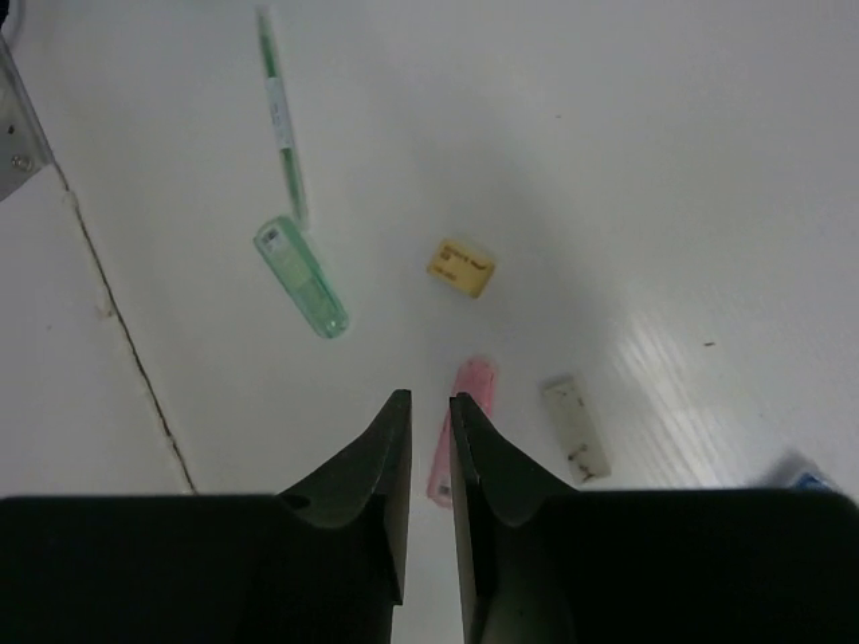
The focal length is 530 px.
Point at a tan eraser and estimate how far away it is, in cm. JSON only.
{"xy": [461, 266], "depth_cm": 29.9}
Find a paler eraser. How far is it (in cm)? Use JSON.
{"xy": [579, 430], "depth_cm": 28.3}
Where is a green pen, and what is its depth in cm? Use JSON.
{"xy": [282, 113], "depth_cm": 34.1}
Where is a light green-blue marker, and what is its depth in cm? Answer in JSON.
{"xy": [302, 278], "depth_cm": 32.8}
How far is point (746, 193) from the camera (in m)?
0.269
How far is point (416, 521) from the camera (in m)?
0.315
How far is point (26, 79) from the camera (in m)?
0.403
